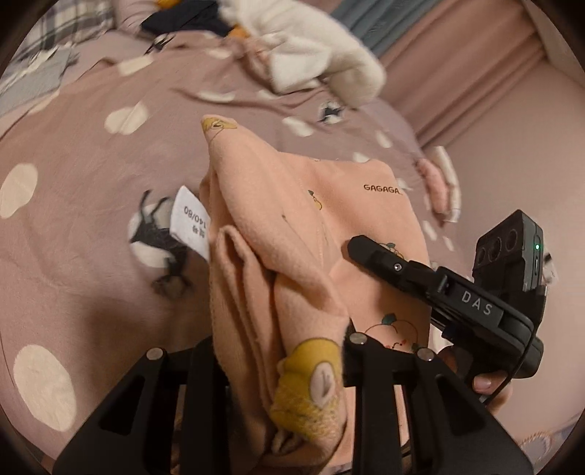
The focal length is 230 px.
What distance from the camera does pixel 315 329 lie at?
0.067 metres

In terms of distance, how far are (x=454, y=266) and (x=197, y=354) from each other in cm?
75.7

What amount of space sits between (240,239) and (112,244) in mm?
133

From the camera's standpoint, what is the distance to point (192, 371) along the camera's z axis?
61 millimetres

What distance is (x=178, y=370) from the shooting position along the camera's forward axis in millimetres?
64

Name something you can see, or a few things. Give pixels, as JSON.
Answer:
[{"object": "small peach garment", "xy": [293, 227]}]

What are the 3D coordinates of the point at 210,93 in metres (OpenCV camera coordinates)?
(-0.144, -0.253, 0.311)

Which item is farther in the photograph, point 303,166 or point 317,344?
point 303,166

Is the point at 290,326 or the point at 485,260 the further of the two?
the point at 485,260

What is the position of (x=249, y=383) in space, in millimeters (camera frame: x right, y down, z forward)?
(-16, 53, 68)

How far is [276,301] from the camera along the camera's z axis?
7.4cm

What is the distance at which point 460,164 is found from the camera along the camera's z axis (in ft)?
3.836

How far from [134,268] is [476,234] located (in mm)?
1431

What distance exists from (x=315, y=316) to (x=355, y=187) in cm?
16.3

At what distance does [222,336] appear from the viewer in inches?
2.86

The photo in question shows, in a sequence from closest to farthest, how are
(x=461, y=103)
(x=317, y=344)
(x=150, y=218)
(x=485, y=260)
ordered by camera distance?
(x=317, y=344), (x=485, y=260), (x=150, y=218), (x=461, y=103)

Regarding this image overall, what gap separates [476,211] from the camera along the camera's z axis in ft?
3.264

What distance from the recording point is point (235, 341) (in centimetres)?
7.2
